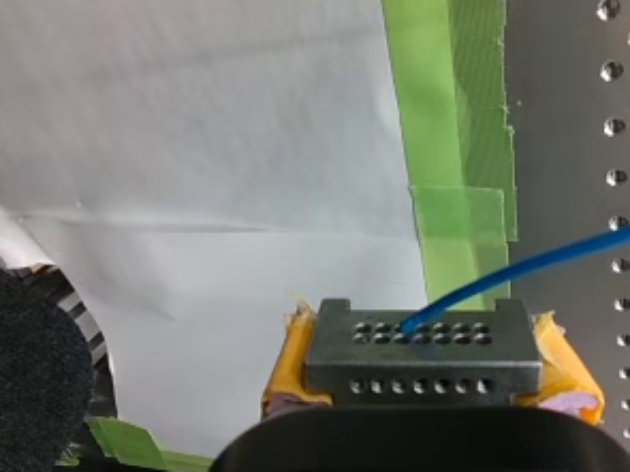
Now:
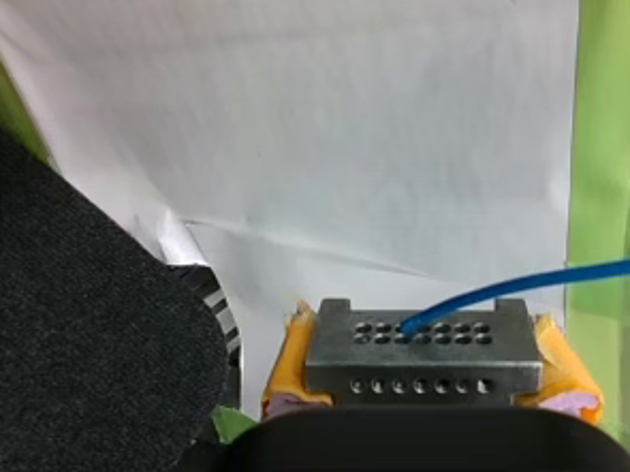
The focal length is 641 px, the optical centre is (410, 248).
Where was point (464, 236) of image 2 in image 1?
[307, 178]
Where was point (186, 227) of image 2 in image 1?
[20, 223]
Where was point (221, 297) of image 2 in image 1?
[77, 300]
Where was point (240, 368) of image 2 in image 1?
[110, 374]
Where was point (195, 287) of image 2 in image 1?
[47, 293]
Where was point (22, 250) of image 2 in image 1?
out of view
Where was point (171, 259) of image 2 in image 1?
[11, 262]
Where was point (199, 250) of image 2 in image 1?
[41, 249]
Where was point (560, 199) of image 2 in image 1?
[391, 119]
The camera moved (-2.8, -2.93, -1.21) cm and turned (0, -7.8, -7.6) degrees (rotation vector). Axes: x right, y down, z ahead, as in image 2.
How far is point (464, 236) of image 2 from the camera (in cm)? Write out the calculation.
Same point in image 1: (307, 178)
Lens distortion: small
Corrected for the turn = (307, 178) rotated by (0, 7.8, 7.6) degrees = (405, 172)
Disparity in y = 172 - 236 = -64 px
Pixels from centre = 172 - 248 = -76 px
Depth = (focal length · move down - pixels from centre · move ahead) / disparity = (641 · (-2.93) - (-76) · (-1.21)) / (-64) = (-1878.13 - 91.96) / (-64) = -1970.09 / (-64) = 30.8 cm
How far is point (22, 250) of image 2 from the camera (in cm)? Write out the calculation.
Same point in image 1: out of view, so can't triangulate
Estimated depth ≈ 42.3 cm
